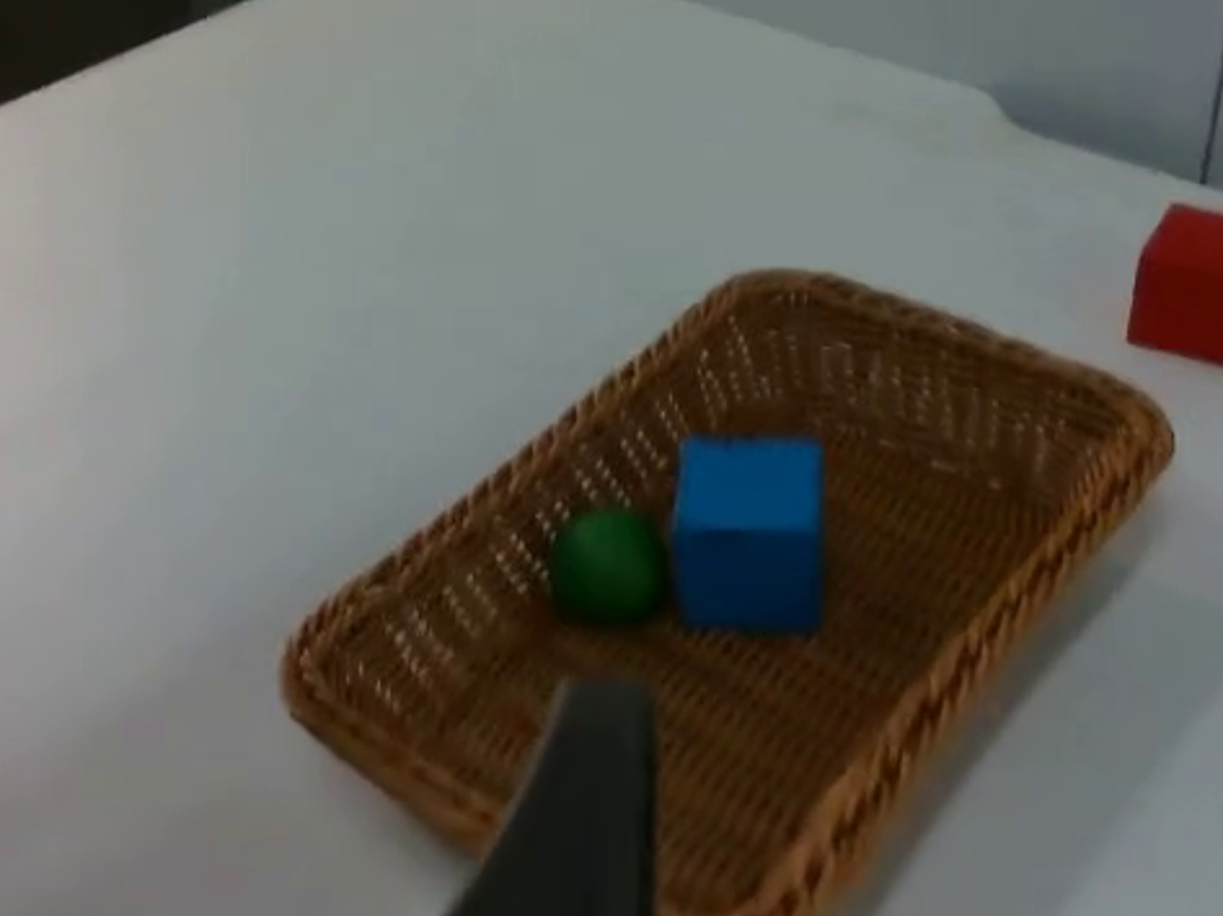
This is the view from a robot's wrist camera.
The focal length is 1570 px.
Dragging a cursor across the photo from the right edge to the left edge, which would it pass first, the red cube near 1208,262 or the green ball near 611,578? the red cube
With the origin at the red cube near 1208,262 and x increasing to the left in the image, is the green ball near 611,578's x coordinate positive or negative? positive
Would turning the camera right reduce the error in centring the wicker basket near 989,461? yes
